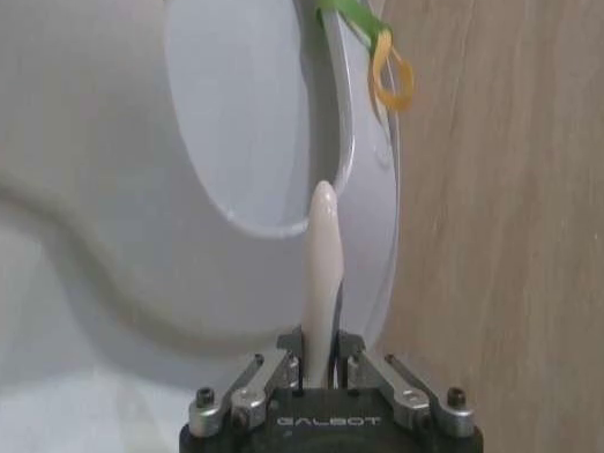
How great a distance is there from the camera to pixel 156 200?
0.838 feet

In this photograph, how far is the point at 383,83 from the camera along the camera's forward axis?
457mm

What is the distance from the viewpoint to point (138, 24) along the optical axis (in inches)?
9.42

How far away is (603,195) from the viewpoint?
55.6 cm

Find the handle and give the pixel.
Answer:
(323,257)

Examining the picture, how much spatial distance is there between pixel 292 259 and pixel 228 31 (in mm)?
189

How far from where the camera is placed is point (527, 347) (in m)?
0.571

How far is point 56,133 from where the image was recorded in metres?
0.224

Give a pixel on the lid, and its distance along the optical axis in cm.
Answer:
(238, 73), 38.5 cm

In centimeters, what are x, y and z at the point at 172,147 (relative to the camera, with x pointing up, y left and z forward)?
(4.0, 8.8, 25.3)

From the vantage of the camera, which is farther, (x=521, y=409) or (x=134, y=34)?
(x=521, y=409)

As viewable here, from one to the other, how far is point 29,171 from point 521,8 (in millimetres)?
854

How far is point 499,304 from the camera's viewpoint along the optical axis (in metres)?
0.616

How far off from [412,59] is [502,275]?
47.7 centimetres

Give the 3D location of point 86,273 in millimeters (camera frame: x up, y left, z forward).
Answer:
(-23, 143, 247)

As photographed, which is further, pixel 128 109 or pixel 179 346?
pixel 179 346

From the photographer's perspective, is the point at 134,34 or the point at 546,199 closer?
the point at 134,34

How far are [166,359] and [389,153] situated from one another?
0.286 m

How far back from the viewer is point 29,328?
231 millimetres
